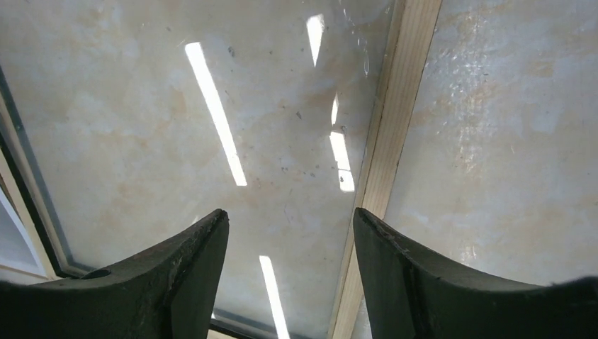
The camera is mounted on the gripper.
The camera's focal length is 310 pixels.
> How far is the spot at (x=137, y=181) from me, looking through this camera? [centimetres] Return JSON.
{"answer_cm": 26}
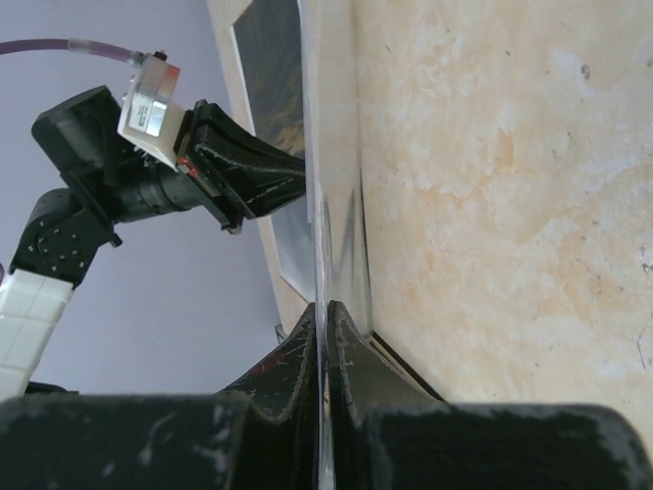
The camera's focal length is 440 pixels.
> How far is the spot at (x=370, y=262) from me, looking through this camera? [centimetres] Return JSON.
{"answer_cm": 42}
